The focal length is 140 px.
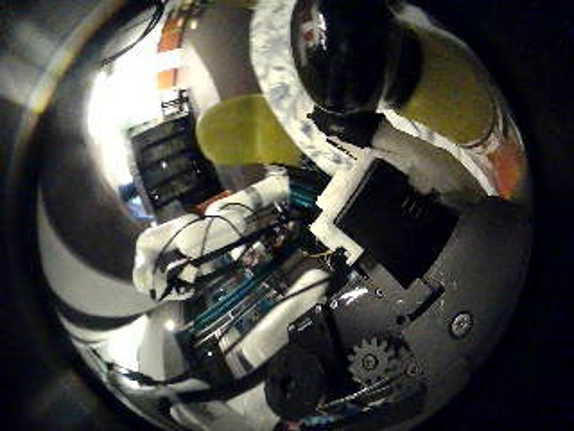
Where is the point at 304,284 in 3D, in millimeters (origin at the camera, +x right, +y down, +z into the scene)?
(30, 111, 194)

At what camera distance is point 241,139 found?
838 millimetres

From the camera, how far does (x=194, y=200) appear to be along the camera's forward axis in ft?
10.107

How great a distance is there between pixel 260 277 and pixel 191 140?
11.569ft

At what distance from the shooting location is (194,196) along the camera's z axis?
3062mm

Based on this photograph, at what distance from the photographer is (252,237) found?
377 millimetres

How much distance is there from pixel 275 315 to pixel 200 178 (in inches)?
144.96

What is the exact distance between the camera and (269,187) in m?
0.535

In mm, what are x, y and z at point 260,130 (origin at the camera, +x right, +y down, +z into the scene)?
(-164, -568, 864)

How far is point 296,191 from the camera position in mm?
534

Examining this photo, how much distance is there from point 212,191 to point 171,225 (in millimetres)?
3419

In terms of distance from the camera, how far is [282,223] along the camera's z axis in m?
0.467

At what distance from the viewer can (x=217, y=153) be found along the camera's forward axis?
80.0cm

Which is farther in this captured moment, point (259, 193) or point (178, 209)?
point (178, 209)

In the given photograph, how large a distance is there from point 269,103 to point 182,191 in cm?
348.3

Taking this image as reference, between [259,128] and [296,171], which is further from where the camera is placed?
[259,128]

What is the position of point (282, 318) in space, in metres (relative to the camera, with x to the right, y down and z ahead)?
(-0.003, 0.145, 0.157)

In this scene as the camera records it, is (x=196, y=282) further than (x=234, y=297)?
No

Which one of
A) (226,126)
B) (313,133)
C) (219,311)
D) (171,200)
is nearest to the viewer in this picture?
(313,133)

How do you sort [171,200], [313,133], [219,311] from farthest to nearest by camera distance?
[171,200] > [219,311] > [313,133]

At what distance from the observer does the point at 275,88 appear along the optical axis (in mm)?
292

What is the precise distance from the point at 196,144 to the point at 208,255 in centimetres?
356.6

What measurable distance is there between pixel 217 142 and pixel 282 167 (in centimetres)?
55.0
